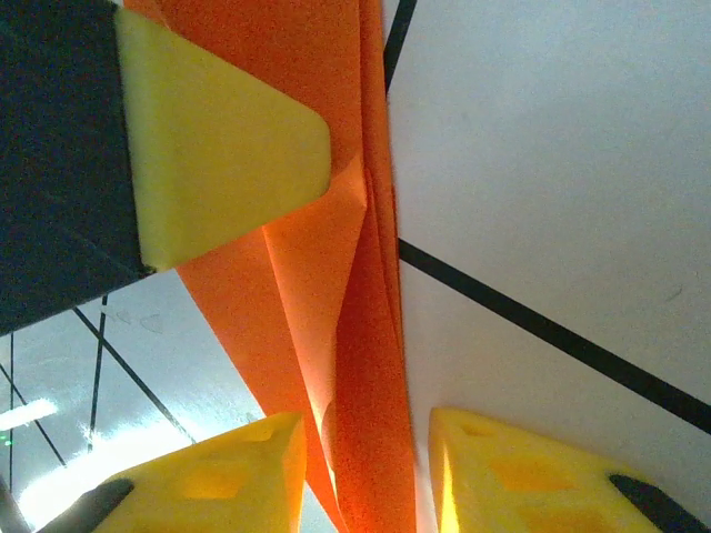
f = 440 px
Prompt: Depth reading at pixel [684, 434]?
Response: 6.8 cm.

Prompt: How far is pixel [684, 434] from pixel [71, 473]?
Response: 27.4 cm.

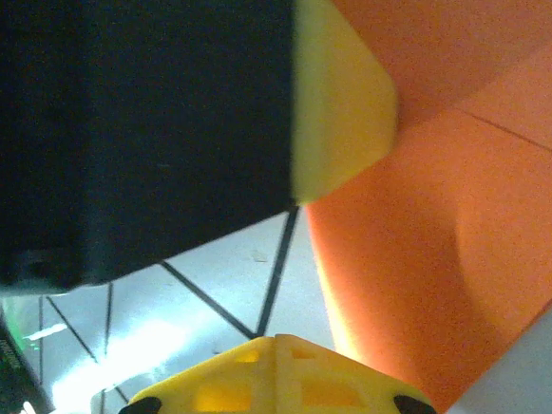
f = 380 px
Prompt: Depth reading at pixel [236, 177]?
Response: 5.9 cm.

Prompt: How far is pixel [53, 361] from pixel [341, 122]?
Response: 31.2 cm.

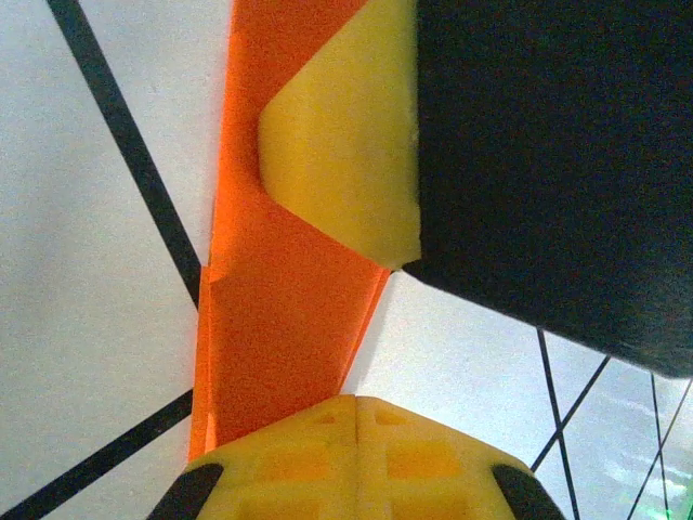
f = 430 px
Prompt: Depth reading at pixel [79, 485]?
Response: 6.5 cm.

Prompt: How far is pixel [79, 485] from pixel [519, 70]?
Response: 8.3 cm.

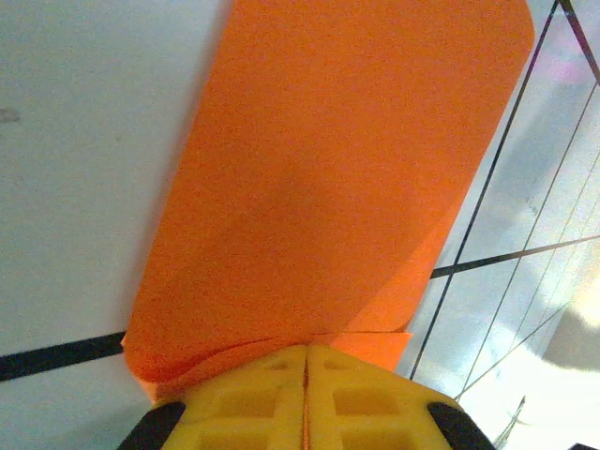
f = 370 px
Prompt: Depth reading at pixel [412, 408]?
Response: 6.2 cm.

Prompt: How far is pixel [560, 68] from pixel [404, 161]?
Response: 10.7 cm.

